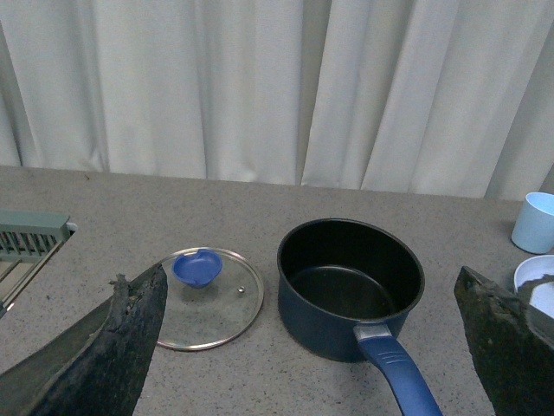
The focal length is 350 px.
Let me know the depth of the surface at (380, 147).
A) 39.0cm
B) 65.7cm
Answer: B
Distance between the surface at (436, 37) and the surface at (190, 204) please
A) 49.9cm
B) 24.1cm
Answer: A
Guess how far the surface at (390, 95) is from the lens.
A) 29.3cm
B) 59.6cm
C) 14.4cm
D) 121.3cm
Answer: B
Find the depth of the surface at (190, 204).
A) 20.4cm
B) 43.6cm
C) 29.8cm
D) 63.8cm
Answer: D
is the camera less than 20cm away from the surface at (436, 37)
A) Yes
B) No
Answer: B
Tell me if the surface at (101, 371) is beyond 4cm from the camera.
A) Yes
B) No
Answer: A
